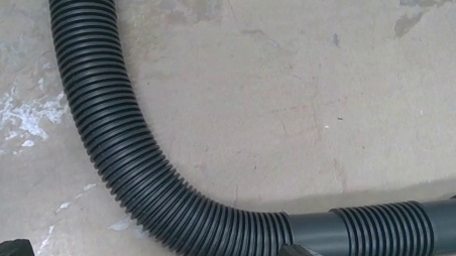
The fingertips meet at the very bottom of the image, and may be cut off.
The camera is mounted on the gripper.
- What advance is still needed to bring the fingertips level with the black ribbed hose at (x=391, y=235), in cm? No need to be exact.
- 9cm
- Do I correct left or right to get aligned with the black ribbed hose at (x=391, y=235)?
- right
